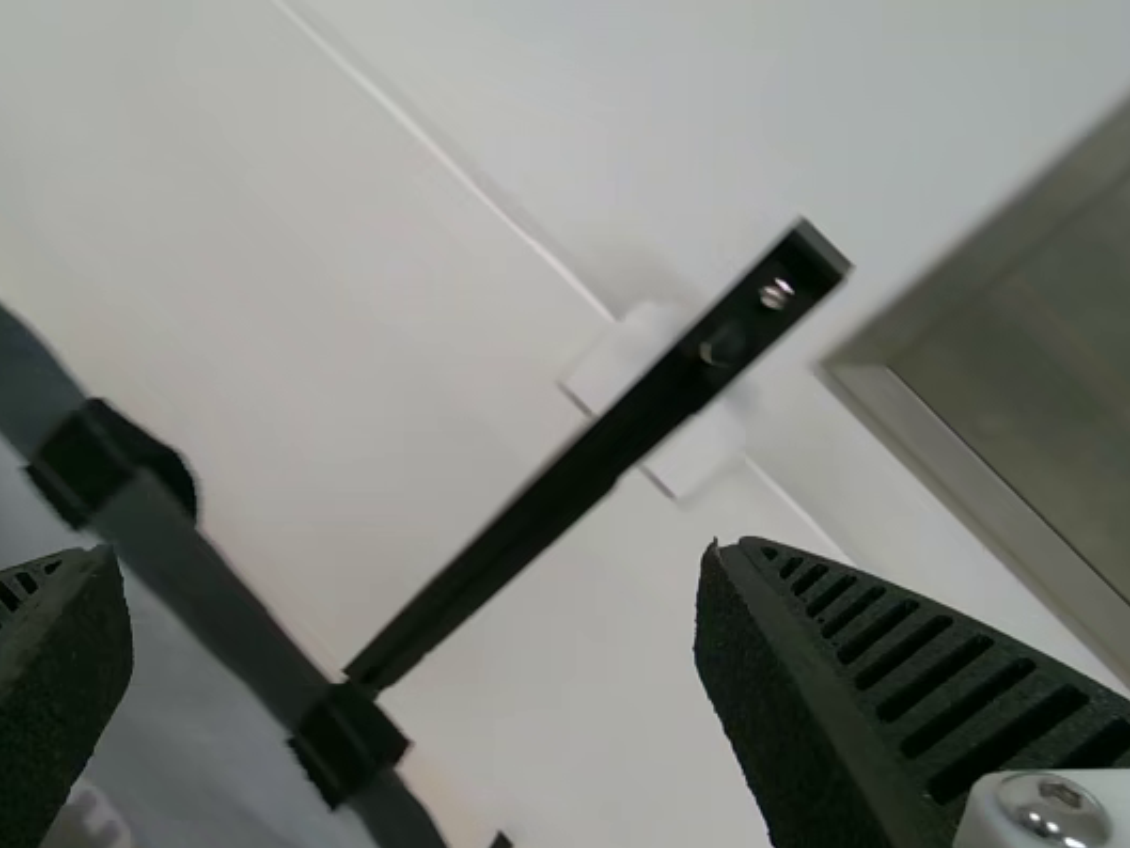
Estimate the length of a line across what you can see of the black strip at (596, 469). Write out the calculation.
Real span ≈ 3.6 cm
Opposite edges: (572, 444), (612, 486)
Apparent span = sqrt((612 - 572)^2 + (486 - 444)^2) = 58 px
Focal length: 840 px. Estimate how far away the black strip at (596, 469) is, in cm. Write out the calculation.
Distance = focal length * real span / apparent span = 840 * 3.6 / 58 = 52.1 cm
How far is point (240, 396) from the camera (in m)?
0.652
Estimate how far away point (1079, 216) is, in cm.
53.9
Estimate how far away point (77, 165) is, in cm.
63.3
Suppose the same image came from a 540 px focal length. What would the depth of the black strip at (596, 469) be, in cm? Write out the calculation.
Distance = focal length * real span / apparent span = 540 * 3.6 / 58 = 33.5 cm
